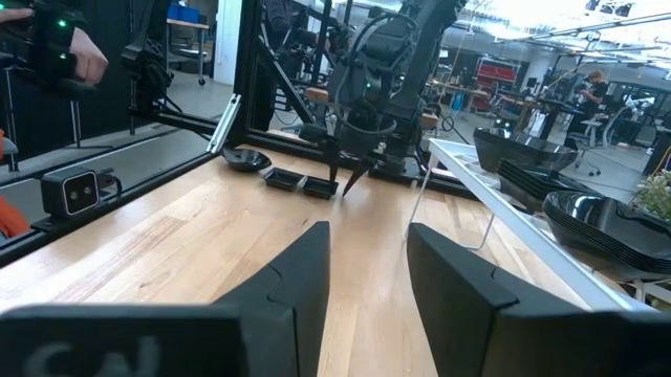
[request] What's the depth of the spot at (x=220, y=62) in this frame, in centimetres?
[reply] 371.1 centimetres.
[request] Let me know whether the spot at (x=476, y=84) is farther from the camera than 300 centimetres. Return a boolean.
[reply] True
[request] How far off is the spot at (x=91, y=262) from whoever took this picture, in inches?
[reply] 13.3 inches.
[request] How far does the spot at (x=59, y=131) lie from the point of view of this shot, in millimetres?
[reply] 1885 millimetres.
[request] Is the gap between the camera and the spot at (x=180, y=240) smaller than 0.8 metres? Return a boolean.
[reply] True
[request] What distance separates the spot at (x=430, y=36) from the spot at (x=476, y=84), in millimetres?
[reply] 3614 millimetres.
